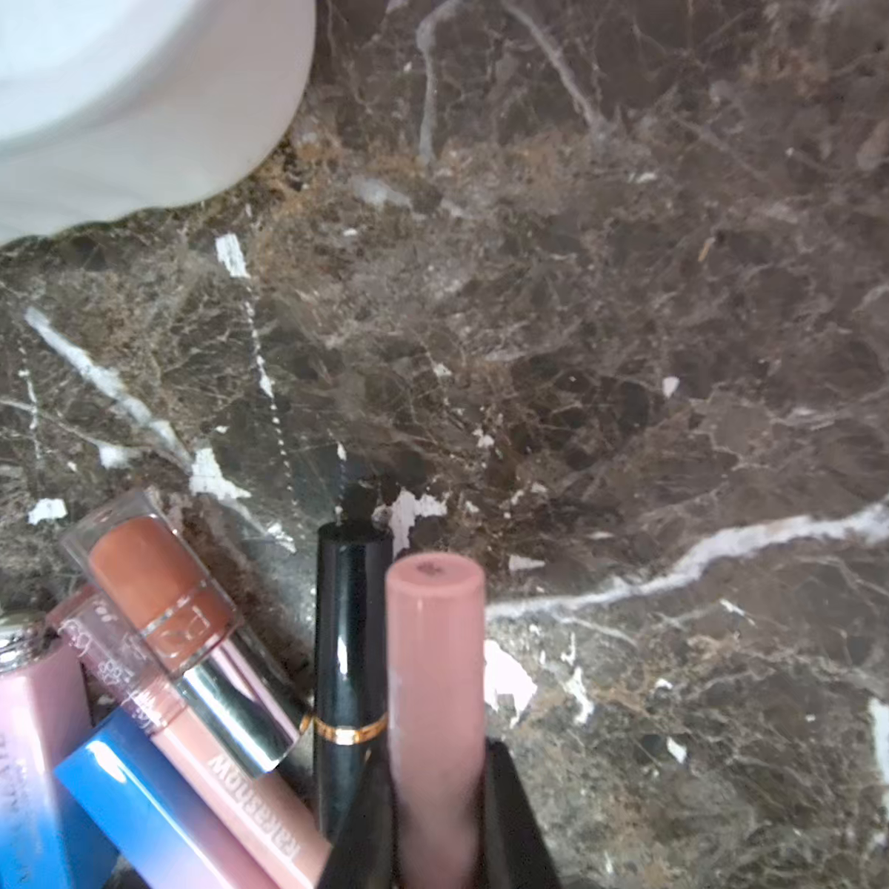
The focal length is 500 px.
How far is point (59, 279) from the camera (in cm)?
13.4
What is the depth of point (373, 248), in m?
0.132
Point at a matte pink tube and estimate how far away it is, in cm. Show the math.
Position in the image: (434, 581)
Endpoints: (390, 720), (484, 720)
Size in the image = 484 − 390 = 94 px
Real size ≈ 1.5 cm
Depth = focal length × real size ÷ size in the image = 500 × 1.5 ÷ 94 = 8.0 cm
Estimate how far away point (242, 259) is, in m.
0.133
